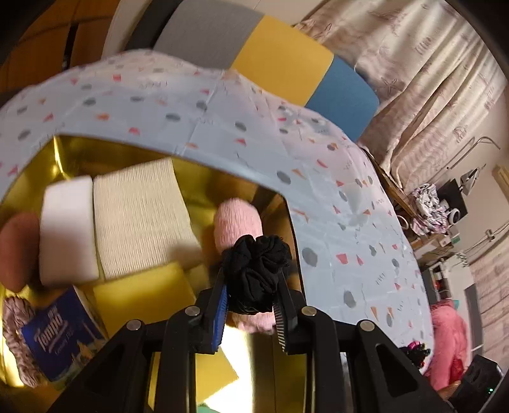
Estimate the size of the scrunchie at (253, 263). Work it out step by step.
Actual size ≈ 4.6 cm
Opposite edges: (257, 237), (257, 313)
Size in the image = 313 − 237 = 76 px
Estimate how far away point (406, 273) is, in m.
0.455
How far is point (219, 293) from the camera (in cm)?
9.0
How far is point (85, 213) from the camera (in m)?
0.123
